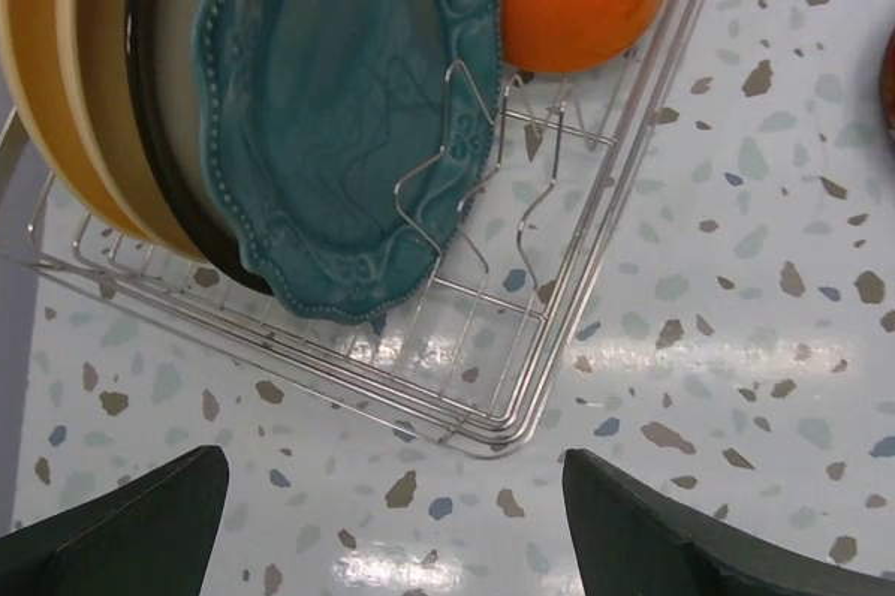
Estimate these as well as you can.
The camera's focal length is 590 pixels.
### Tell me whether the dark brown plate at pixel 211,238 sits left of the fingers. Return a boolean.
True

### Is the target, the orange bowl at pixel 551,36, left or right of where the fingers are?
Right, judging by the image.

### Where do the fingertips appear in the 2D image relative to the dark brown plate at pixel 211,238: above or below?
In the 2D image, the fingertips are below the dark brown plate at pixel 211,238.

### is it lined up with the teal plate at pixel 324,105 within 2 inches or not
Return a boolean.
True

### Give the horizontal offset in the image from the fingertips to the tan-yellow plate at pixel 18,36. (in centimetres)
13.6 centimetres to the left.

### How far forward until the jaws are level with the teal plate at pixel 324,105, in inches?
Estimated 6.5 inches.

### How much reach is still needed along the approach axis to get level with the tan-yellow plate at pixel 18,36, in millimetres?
Something like 145 millimetres.

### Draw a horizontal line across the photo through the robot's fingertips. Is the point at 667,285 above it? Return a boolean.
True.

